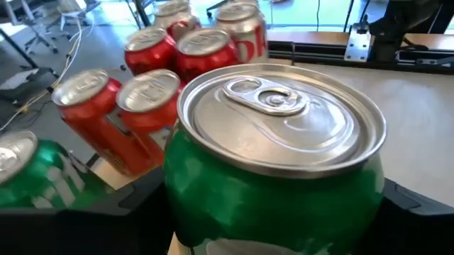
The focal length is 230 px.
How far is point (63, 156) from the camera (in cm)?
19.6
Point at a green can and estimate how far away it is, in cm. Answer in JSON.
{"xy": [47, 180], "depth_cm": 17.7}
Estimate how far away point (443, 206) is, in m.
0.061
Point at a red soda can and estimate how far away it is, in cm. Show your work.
Pixel: (207, 49)
Edges: (176, 61), (232, 41)
Span in pixels = sqrt((232 - 176)**2 + (61 - 41)**2) = 59 px
Real span ~ 6.1 cm
Distance from the camera = focal length * real span / span in pixels = 230 * 6.1 / 59 = 23.8 cm
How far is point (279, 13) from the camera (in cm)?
270.4
